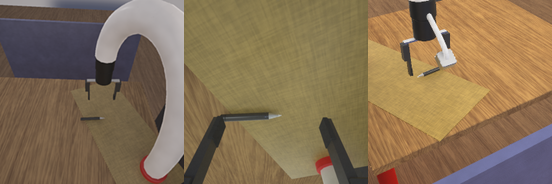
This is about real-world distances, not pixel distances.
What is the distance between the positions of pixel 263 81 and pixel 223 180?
44.1 centimetres

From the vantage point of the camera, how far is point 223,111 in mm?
221

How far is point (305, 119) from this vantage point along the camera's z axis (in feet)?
0.776

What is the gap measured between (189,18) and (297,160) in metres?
0.374

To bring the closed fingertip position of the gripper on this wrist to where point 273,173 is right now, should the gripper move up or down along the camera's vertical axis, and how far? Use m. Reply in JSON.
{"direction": "down", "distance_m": 0.234}

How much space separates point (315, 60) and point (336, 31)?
39 mm

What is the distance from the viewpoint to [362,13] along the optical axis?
132 mm

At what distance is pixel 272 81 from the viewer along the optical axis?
18.1cm

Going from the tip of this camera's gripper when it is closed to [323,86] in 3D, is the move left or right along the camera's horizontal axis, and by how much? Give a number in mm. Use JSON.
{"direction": "right", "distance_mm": 77}

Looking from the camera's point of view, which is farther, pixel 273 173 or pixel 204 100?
pixel 273 173

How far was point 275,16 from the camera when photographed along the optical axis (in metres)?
0.132

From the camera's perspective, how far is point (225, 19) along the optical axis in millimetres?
132

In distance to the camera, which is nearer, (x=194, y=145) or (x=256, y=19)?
(x=256, y=19)

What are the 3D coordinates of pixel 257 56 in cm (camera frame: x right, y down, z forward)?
(-2.4, -4.5, 15.8)

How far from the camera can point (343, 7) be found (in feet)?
0.420

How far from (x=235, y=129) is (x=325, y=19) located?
0.241 meters

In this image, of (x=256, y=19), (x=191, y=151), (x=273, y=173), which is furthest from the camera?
(x=273, y=173)

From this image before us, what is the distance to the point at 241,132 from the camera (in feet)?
0.852

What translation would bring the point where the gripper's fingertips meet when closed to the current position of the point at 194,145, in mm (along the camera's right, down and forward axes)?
(-185, 92, 155)

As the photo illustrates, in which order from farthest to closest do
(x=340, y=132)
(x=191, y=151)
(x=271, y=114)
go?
(x=191, y=151) > (x=340, y=132) > (x=271, y=114)

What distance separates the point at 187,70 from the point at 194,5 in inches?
3.33

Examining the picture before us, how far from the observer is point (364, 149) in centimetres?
31.4

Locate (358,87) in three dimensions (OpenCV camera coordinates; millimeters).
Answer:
(130, -6, 193)

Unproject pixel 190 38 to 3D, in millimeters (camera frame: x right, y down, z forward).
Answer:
(-99, -62, 142)

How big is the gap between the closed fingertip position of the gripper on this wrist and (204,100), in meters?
0.137

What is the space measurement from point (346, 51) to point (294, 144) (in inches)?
8.92
